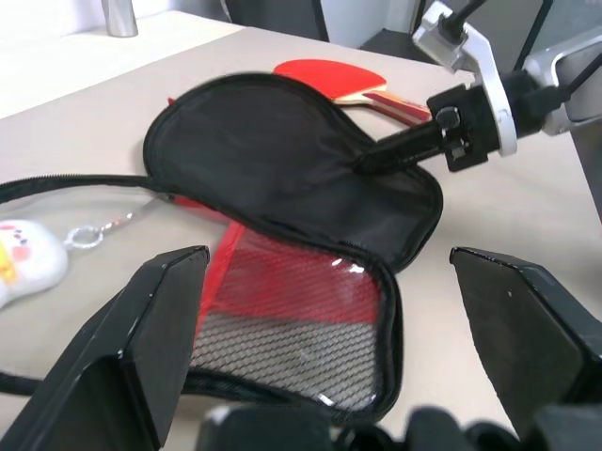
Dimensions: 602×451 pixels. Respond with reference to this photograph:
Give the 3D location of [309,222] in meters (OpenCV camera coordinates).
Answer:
(0.009, -0.005, 0.289)

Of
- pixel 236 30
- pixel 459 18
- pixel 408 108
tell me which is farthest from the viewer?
pixel 236 30

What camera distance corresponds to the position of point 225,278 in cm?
23.9

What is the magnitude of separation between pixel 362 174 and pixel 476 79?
4.75 inches

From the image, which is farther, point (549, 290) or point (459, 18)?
point (459, 18)

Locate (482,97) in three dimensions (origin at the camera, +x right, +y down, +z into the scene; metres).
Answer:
(0.124, -0.089, 0.250)

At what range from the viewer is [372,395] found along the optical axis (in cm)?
19.4

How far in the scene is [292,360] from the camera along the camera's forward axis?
206 millimetres

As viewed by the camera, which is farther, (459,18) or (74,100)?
(74,100)

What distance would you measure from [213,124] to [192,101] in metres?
0.04

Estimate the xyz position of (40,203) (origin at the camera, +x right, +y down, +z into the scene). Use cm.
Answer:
(-19.8, -2.0, 28.6)

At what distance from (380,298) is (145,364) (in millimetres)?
193

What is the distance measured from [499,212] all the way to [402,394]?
0.647ft

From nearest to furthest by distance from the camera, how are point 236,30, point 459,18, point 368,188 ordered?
point 459,18, point 368,188, point 236,30

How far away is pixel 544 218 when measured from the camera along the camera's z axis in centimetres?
31.9

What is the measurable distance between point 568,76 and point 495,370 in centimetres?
24.1

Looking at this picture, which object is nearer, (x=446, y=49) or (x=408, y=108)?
(x=446, y=49)

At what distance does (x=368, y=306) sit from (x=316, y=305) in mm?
32

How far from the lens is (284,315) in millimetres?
226

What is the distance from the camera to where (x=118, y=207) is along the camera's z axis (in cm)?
29.1

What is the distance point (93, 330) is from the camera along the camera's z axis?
0.06m

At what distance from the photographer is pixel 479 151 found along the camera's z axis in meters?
0.27

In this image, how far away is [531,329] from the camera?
0.227 ft
